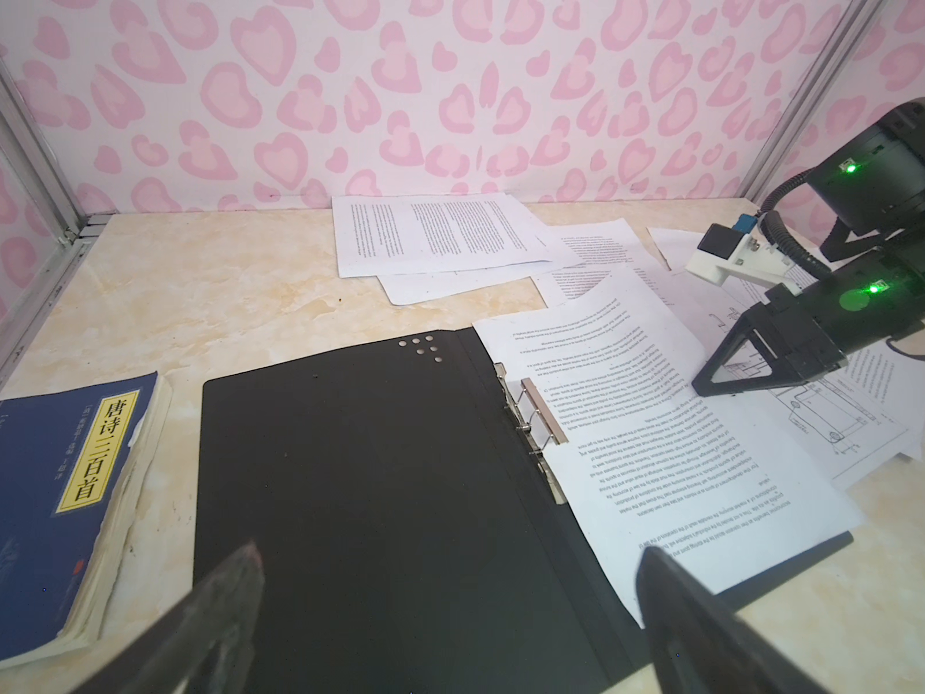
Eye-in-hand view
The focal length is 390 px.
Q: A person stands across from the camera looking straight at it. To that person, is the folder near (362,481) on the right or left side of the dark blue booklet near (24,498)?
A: left
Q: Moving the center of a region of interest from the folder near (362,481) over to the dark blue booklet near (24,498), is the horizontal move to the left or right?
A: left
